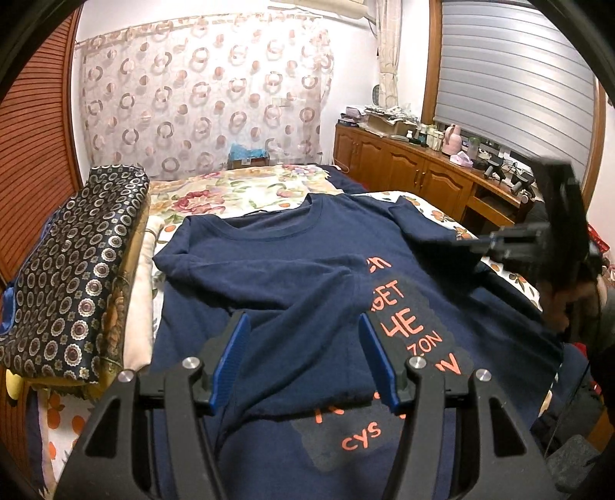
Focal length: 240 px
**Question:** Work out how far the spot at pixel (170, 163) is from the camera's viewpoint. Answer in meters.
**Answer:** 1.670 m

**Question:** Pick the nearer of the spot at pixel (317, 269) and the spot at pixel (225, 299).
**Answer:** the spot at pixel (225, 299)

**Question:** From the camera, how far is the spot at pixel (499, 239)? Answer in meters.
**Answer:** 0.172 m

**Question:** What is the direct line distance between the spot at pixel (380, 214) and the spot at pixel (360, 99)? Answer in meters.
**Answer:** 2.285 m

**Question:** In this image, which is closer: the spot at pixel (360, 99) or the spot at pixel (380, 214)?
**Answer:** the spot at pixel (380, 214)

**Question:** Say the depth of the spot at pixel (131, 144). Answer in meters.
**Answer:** 1.406 m

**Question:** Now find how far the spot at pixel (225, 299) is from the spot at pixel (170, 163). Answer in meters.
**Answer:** 1.997 m

